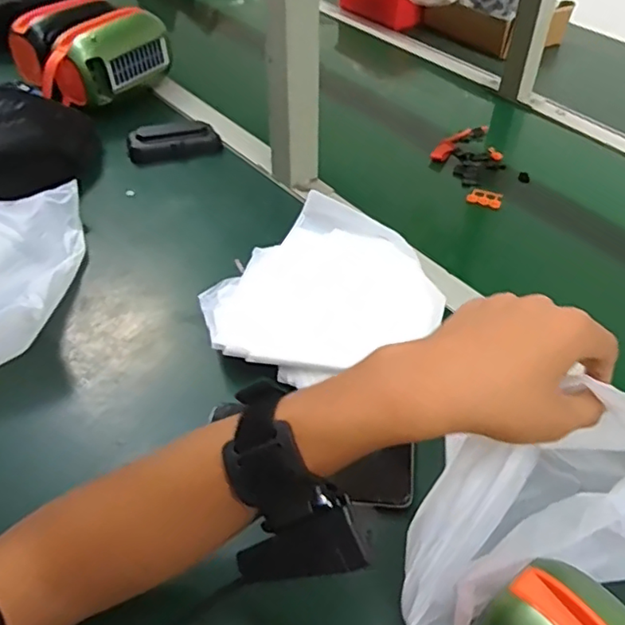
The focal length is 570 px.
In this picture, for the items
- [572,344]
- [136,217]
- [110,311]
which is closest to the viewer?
[572,344]

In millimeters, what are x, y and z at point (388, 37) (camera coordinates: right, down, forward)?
(154, -546, 1141)

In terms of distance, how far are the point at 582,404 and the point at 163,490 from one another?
224 mm

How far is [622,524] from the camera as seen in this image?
0.319 metres

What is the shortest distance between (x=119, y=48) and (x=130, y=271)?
14.91 inches

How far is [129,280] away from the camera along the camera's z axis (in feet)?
1.931

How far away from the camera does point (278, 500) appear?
288mm

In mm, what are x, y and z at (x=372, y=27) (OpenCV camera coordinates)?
(124, -574, 1158)

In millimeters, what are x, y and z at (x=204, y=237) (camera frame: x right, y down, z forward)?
(-112, -80, 634)

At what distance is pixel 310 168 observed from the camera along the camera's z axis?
0.692 m

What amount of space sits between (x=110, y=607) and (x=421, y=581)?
0.172 meters

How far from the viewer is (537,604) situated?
0.275 meters

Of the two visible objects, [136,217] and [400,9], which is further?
[400,9]

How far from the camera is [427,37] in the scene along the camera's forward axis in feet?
3.746

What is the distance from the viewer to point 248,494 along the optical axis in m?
0.287

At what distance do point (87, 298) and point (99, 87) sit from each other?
0.368 m

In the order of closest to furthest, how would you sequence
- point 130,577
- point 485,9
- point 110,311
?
point 130,577 → point 110,311 → point 485,9

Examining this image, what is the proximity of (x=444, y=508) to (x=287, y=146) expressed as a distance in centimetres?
47.6

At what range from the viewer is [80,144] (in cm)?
73.4

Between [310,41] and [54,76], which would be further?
[54,76]

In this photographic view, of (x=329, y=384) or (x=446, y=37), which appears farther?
(x=446, y=37)

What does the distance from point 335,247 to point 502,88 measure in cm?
53.8

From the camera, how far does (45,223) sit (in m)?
0.606
